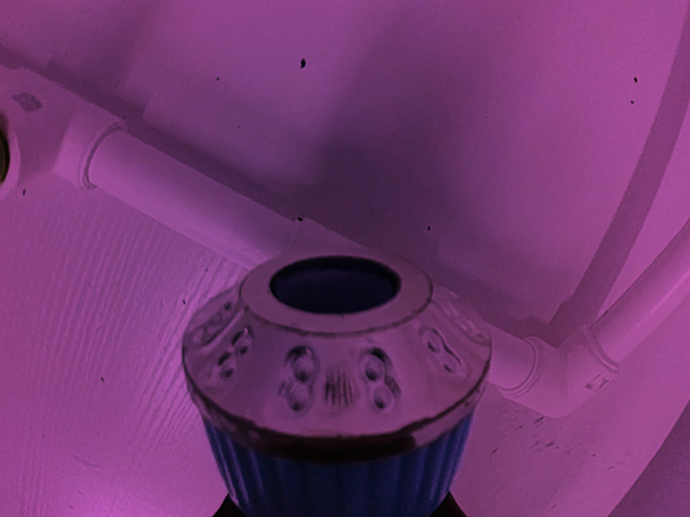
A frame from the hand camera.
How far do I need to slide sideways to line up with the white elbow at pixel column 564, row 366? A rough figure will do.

11 cm to the right

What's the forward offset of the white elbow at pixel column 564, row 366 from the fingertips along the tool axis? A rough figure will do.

6 cm

